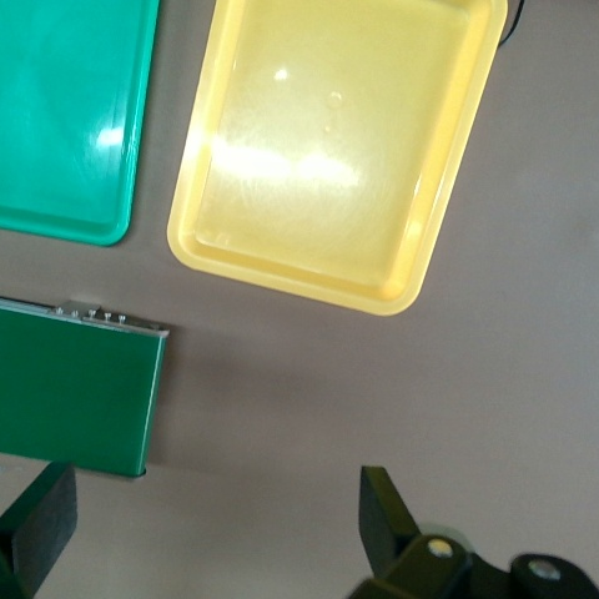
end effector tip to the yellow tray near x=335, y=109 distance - 16.6 inches
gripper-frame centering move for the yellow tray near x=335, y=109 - 3.8 inches to the right, then 8.5 inches up
